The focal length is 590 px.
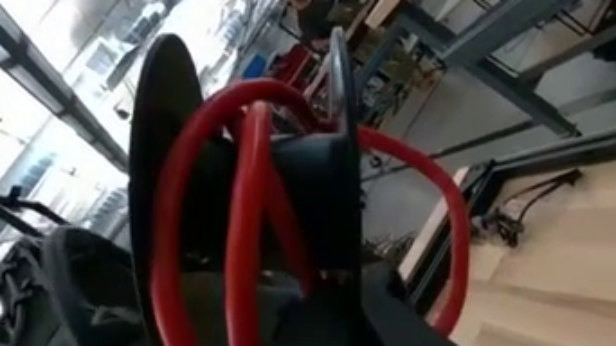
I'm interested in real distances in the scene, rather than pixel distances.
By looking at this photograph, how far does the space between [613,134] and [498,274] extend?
0.18m

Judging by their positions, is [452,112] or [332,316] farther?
[452,112]

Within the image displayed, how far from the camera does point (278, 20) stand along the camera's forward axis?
5.43 m

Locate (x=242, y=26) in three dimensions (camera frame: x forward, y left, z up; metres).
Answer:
(5.411, 0.607, 1.345)

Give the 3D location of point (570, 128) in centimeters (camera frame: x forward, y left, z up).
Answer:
(218.8, -97.3, 16.3)

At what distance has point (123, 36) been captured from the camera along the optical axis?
202.07 inches

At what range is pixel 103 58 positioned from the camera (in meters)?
4.95

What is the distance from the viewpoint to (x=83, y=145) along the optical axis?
4886mm

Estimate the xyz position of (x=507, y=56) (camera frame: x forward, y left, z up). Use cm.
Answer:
(218.0, -73.3, 42.7)

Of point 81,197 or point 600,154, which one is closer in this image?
point 600,154

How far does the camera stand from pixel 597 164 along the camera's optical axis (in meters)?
0.57

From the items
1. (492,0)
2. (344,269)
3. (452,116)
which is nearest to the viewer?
(344,269)

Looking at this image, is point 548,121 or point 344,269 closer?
point 344,269

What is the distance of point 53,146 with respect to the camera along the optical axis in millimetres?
4819

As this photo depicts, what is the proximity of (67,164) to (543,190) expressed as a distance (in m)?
4.78

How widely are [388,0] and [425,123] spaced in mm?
2941

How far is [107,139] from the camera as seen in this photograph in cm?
480.3

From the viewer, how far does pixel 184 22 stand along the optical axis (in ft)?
17.50

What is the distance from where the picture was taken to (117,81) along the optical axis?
5029 millimetres

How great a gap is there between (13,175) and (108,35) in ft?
4.70

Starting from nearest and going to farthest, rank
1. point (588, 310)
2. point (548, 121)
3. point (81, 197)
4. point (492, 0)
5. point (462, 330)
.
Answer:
point (588, 310)
point (462, 330)
point (492, 0)
point (548, 121)
point (81, 197)

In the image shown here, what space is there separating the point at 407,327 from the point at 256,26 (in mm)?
5544

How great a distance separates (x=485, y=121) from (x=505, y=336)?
306.2cm
